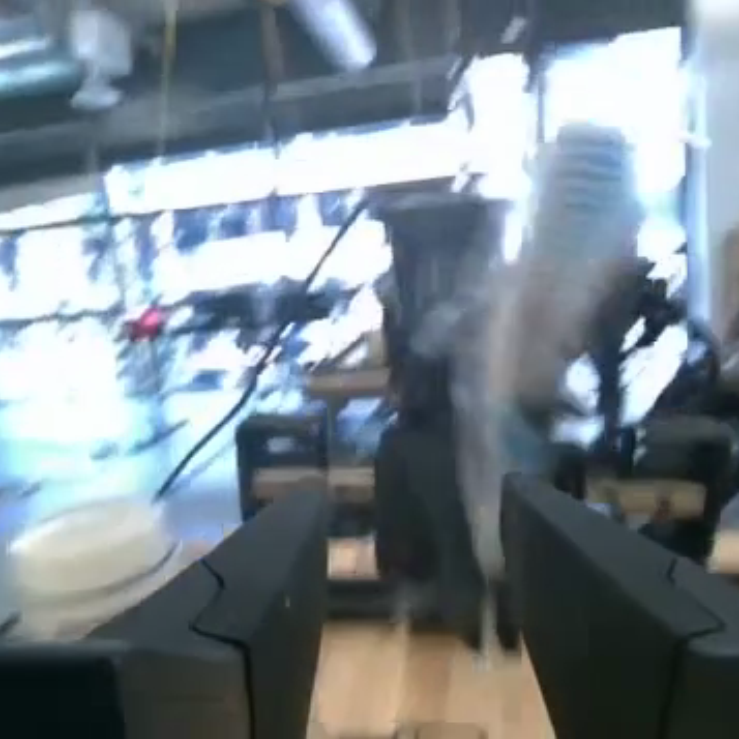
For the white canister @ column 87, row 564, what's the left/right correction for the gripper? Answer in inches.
Close to 7.3 inches to the left.
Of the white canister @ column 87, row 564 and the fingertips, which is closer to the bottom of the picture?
The white canister @ column 87, row 564 is closer to the bottom edge than the fingertips.
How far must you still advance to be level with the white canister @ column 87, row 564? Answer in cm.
Something like 26.3 centimeters.
